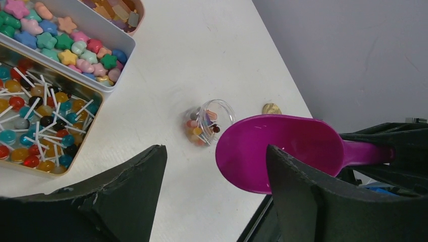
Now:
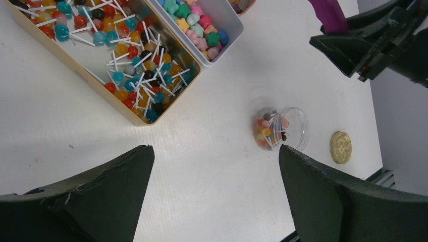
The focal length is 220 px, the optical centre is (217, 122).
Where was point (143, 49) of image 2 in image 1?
[30, 95]
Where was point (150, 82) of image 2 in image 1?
[52, 128]
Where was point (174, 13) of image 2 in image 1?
[55, 46]
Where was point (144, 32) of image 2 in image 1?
[22, 78]
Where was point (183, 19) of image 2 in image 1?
[67, 51]
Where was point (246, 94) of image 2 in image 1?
[165, 102]
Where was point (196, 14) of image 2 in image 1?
[80, 42]
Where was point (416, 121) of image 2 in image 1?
[324, 73]
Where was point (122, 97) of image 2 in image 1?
[22, 155]
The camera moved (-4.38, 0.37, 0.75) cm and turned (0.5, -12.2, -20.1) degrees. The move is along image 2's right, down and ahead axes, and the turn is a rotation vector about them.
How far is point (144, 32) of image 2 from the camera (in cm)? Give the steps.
In image 1: (22, 78)
Lens distortion: small
Corrected for the turn = (22, 78) rotated by (-0.5, 12.2, 20.1) degrees = (115, 38)
Disparity in x = 115 − 144 = -29 px
Pixels from centre = 115 − 217 = -102 px
Depth = (focal length × move right − pixels from centre × move ahead) / disparity = (220 × (-4.38) − (-102) × 0.75) / (-29) = (-963.6 − (-76.5)) / (-29) = -887.1 / (-29) = 30.6 cm
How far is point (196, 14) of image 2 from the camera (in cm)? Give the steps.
In image 1: (80, 42)
Lens distortion: small
Corrected for the turn = (80, 42) rotated by (-0.5, 12.2, 20.1) degrees = (169, 20)
Disparity in x = 169 − 196 = -27 px
Pixels from centre = 169 − 217 = -48 px
Depth = (focal length × move right − pixels from centre × move ahead) / disparity = (220 × (-4.38) − (-48) × 0.75) / (-27) = (-963.6 − (-36)) / (-27) = -927.6 / (-27) = 34.4 cm
